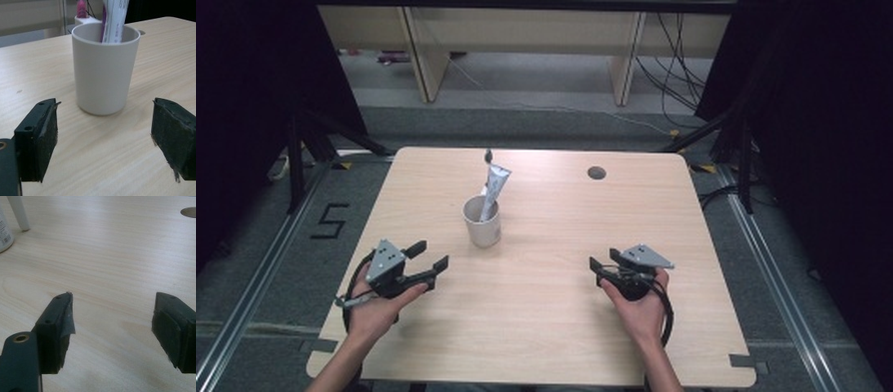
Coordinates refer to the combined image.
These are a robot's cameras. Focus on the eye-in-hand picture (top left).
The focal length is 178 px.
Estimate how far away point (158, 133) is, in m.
0.09
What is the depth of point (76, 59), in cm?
19.7
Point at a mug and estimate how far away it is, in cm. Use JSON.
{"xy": [105, 68], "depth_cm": 18.2}
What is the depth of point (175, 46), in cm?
42.3
